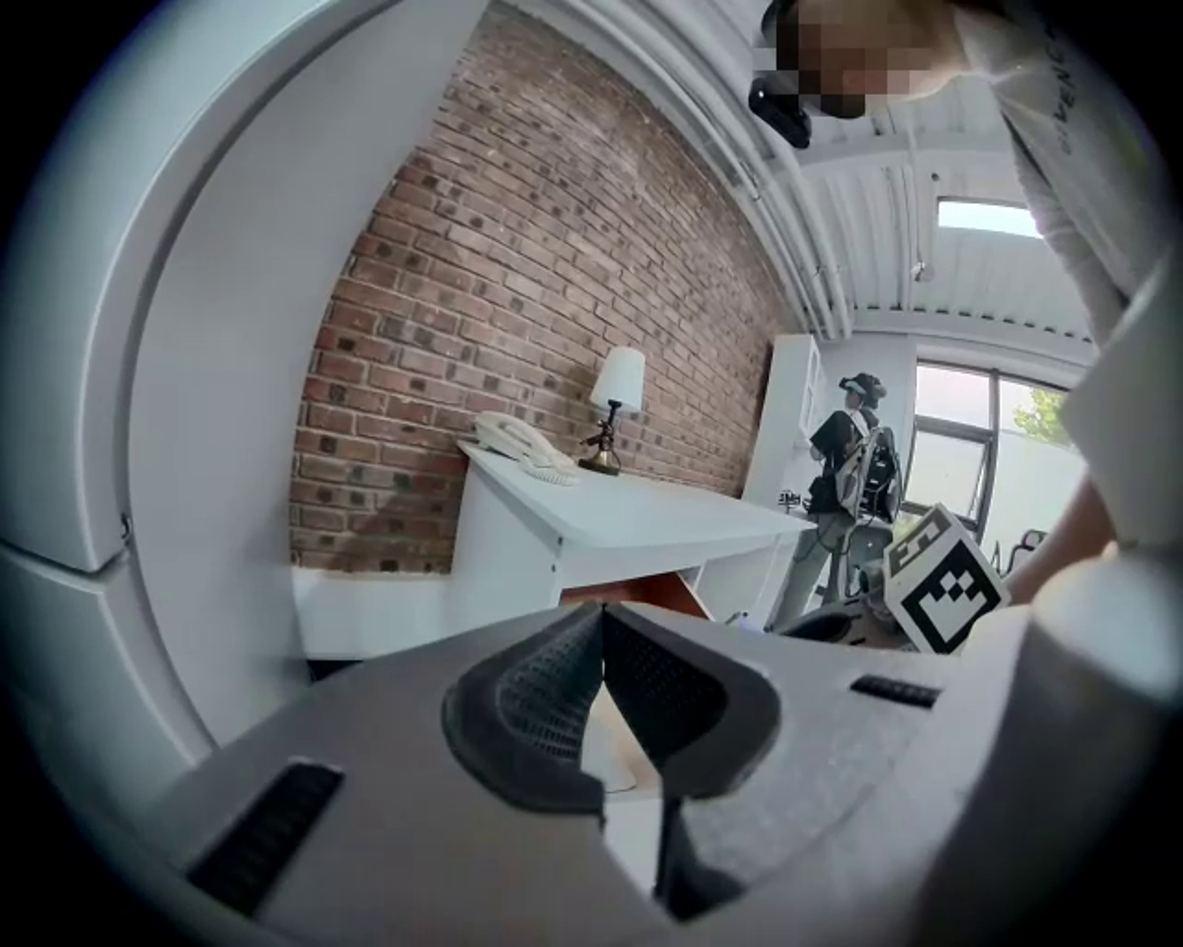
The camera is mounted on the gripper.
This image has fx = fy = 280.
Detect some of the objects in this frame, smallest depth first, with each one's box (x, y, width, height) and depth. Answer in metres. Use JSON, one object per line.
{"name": "white corded telephone", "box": [475, 412, 104, 74], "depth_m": 0.573}
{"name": "white table lamp", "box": [580, 348, 65, 127], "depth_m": 0.773}
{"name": "white tall cabinet", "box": [743, 335, 83, 174], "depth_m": 1.512}

